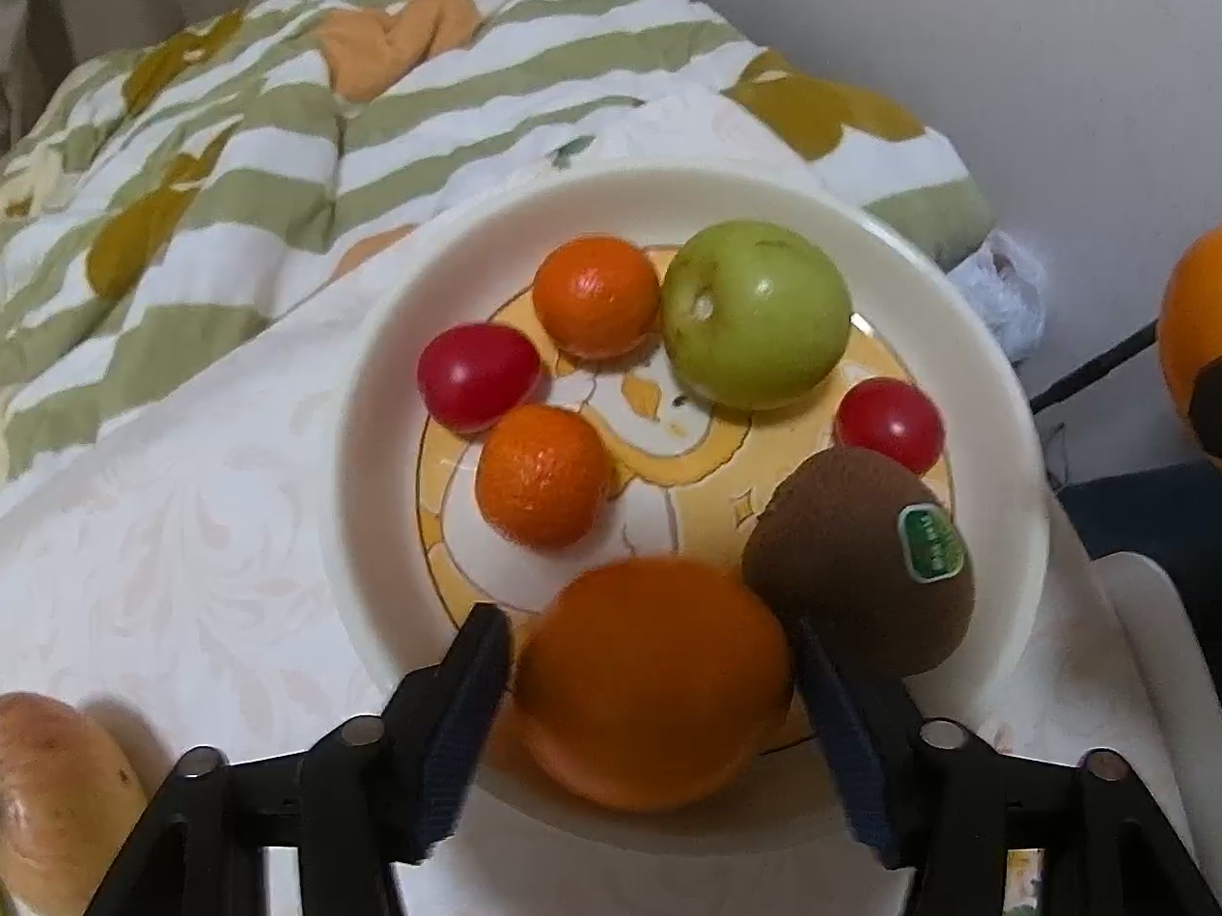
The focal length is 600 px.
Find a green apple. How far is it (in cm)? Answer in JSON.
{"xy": [753, 303], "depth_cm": 14.1}
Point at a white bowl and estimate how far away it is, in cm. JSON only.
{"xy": [485, 251], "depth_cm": 16.5}
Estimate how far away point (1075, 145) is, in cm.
43.8
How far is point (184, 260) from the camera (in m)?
0.312
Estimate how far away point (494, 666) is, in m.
0.100
